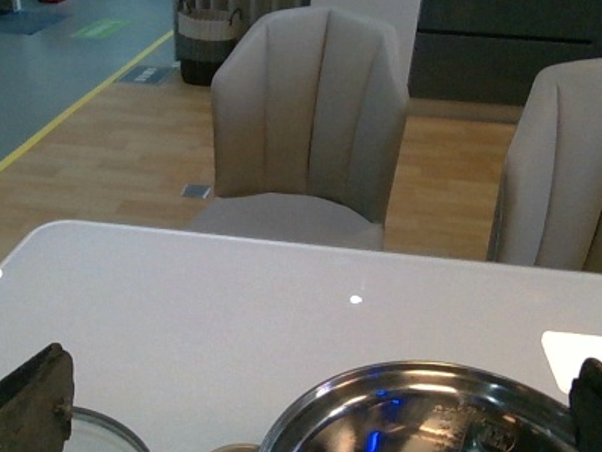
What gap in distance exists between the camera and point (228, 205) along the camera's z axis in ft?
5.02

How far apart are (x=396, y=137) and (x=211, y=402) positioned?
0.89 meters

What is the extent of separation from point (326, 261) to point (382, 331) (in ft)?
0.49

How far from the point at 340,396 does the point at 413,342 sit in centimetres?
29.4

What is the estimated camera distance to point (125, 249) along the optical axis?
0.79m

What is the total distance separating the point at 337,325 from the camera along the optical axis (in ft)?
2.22

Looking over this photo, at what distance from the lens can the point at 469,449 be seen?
1.332 ft

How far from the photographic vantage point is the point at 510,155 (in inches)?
42.30

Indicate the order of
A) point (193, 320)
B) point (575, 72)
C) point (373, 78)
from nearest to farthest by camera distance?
point (193, 320) < point (575, 72) < point (373, 78)

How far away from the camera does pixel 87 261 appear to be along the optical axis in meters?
0.76

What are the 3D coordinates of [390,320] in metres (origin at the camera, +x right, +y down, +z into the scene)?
(0.100, 0.107, 0.689)

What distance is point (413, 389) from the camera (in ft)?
1.29

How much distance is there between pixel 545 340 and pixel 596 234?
55.0cm

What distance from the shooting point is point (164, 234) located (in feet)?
2.72

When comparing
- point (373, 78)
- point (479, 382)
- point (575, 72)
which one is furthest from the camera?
point (373, 78)

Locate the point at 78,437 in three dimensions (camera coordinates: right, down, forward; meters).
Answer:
(-0.193, 0.183, 0.508)

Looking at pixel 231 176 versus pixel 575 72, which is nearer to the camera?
pixel 575 72

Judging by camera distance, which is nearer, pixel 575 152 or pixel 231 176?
pixel 575 152

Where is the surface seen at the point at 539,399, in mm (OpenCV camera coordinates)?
(149, 109, 384)

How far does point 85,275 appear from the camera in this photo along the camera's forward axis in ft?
2.42

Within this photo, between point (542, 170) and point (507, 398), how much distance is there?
75.8 centimetres

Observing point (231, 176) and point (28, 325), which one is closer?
point (28, 325)

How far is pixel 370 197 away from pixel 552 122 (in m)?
0.47
